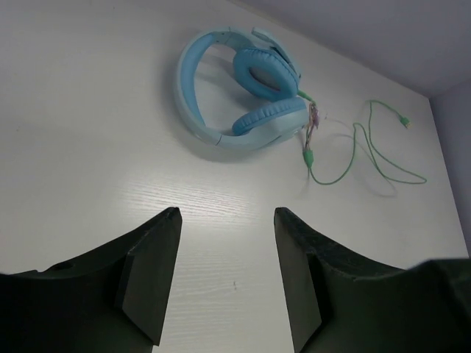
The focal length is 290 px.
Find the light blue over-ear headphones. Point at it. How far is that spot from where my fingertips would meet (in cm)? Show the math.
Where the fingertips would meet: pixel (226, 212), depth ≈ 14.9 cm
Light blue over-ear headphones: pixel (267, 71), depth ≈ 43.4 cm
Forward = object depth - fingertip depth = 43.4 - 14.9 = 28.5 cm
Right of the fingertips ≈ 5.1 cm
Down from the fingertips ≈ -18.1 cm
Distance = √(forward² + right² + down²) = √(28.5² + 5.1² + (-18.1)²) = 34.1 cm
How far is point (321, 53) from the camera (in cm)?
64.5
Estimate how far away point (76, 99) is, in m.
0.354
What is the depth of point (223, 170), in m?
0.430
